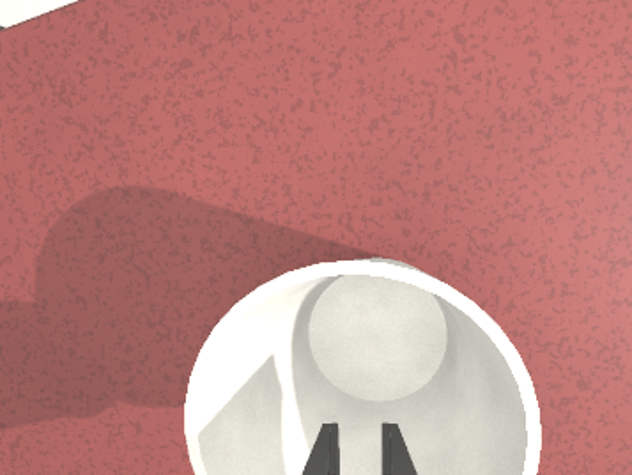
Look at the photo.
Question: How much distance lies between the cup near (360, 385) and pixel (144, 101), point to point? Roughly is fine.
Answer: 0.14 m

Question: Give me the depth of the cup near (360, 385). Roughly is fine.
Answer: 0.20 m

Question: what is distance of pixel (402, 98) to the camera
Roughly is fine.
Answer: 0.19 m

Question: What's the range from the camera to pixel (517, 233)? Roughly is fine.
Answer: 0.19 m

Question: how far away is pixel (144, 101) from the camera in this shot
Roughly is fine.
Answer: 0.21 m

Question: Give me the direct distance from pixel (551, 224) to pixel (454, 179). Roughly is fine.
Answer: 0.04 m

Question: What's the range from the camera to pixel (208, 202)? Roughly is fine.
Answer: 0.21 m

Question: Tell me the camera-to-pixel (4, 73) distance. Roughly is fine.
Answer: 0.22 m

